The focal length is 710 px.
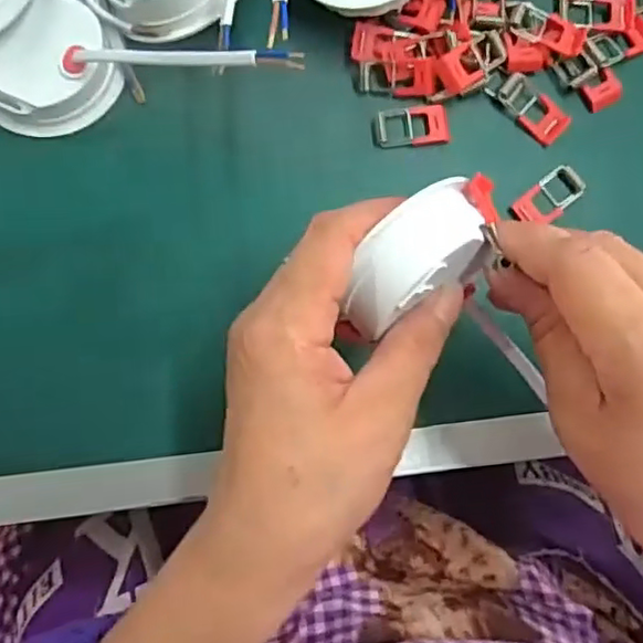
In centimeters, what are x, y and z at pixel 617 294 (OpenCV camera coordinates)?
(8.6, -0.8, 20.4)

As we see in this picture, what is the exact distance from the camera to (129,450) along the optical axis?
319mm

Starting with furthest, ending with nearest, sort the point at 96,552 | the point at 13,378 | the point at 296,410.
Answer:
1. the point at 96,552
2. the point at 13,378
3. the point at 296,410

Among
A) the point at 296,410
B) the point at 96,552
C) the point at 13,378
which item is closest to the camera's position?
the point at 296,410

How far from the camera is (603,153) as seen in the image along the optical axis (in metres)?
0.34

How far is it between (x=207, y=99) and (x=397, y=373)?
0.565ft

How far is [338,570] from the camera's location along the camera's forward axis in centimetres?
37.8

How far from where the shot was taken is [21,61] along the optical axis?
31.1cm

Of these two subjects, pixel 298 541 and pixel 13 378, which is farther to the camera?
pixel 13 378

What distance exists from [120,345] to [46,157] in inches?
3.76

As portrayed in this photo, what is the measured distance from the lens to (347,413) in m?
0.23

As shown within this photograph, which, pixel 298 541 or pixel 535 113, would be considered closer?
pixel 298 541

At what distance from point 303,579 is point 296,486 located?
3.1cm

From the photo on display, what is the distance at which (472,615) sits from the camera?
339mm

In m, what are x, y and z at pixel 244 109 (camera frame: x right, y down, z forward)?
(-0.037, -0.102, 0.334)

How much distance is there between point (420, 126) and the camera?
33.4 centimetres

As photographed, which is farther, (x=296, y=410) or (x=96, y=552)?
(x=96, y=552)

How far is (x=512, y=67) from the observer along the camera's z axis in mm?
334

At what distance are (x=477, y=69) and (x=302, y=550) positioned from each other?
0.23m

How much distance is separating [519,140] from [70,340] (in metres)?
0.23

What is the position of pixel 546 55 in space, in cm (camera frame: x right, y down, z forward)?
(11.1, -13.1, 33.2)

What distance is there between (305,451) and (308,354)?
29 mm

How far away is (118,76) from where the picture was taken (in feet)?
1.08
